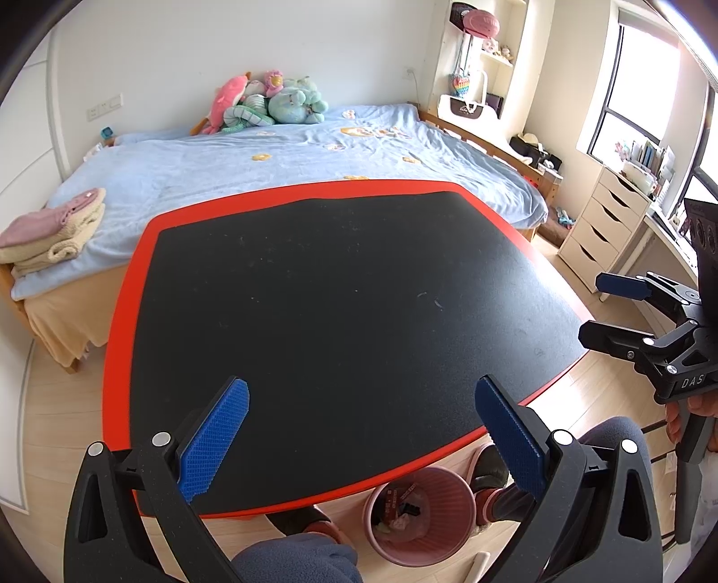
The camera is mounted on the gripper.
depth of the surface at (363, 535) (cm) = 48
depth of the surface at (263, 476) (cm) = 19
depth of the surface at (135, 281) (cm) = 31
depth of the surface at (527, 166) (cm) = 89
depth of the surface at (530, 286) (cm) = 40
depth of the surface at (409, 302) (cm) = 34
